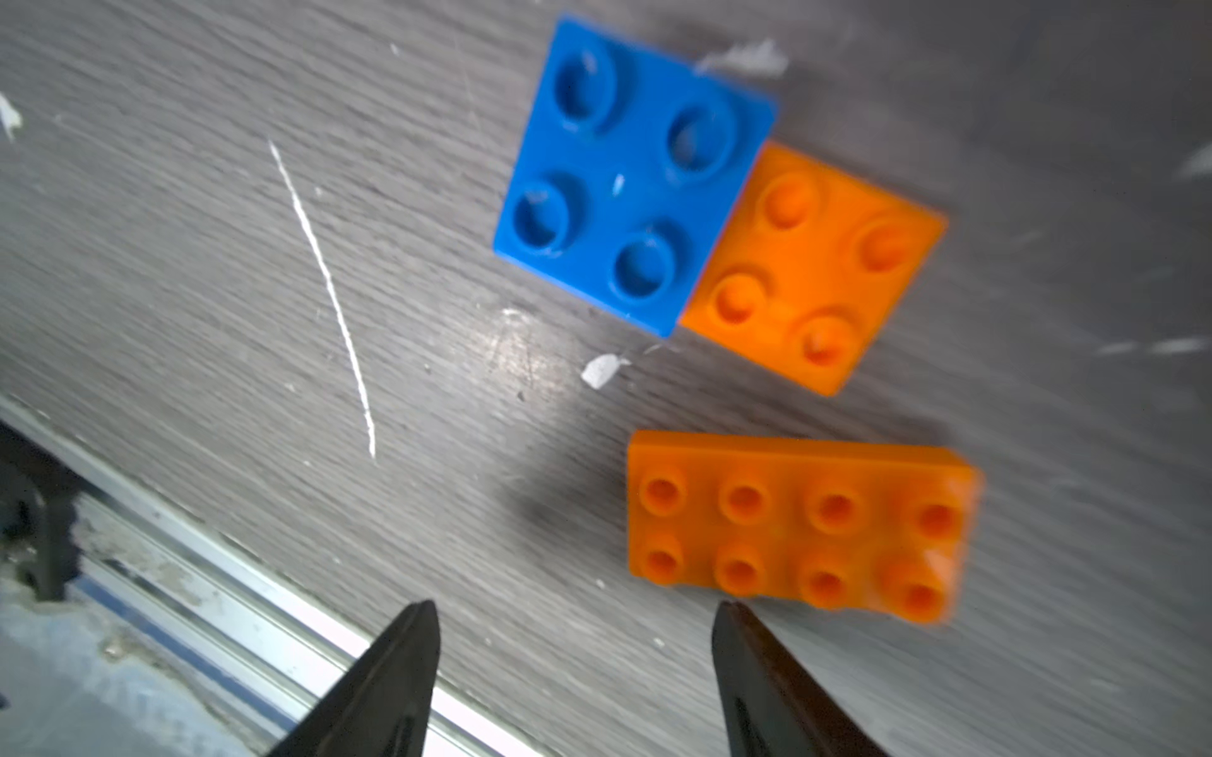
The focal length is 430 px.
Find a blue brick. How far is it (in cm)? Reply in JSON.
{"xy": [641, 140], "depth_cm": 5.8}
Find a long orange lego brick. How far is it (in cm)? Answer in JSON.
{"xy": [831, 524], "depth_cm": 7.8}
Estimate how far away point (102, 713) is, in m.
0.197
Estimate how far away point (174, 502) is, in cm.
15.2
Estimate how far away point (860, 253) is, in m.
0.068
